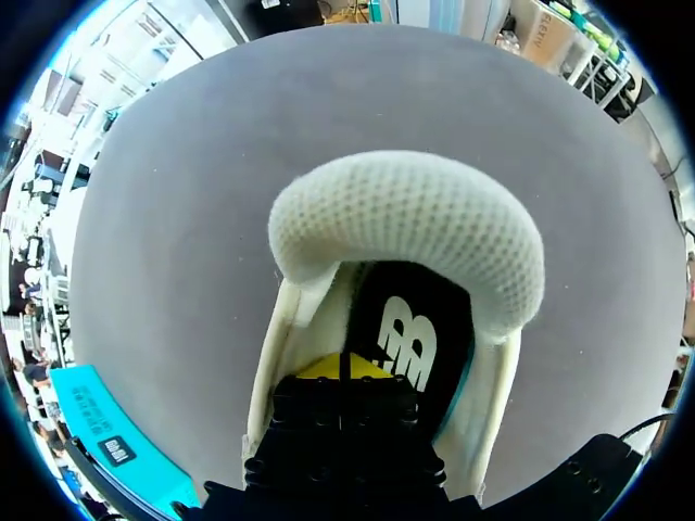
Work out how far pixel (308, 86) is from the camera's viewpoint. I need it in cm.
16.8 centimeters
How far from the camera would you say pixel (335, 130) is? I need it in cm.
15.7 centimeters
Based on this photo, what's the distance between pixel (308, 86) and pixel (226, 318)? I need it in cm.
21.9 centimeters
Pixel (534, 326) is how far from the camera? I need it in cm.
11.7 centimeters
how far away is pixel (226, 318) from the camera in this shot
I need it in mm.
157 millimeters
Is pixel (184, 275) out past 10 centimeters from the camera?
yes
